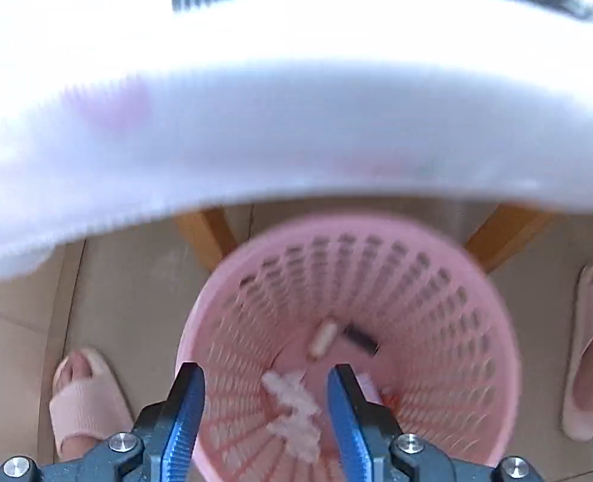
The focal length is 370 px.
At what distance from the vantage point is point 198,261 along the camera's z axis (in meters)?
0.493

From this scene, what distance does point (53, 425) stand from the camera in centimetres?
34.1

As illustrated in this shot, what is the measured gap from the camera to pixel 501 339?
240 millimetres

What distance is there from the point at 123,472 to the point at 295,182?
0.073 m

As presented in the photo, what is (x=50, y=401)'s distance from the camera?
37.6 cm

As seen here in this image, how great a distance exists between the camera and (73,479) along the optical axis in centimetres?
5.9

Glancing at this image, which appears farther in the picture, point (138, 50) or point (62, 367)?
point (62, 367)

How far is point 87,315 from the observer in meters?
0.456

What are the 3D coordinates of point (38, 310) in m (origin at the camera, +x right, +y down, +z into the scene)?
(-0.322, 0.081, 0.372)

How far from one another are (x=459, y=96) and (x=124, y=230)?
21.14 inches

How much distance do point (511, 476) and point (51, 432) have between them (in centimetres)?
52.7

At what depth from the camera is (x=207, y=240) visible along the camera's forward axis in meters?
0.330

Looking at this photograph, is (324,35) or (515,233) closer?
(324,35)

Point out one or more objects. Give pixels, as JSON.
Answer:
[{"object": "upright pink basket", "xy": [464, 334]}]

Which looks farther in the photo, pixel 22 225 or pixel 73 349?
pixel 73 349

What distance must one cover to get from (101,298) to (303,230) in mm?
354

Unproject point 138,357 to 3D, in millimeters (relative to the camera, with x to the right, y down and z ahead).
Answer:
(-209, 152, 436)

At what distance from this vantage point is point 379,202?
530 millimetres
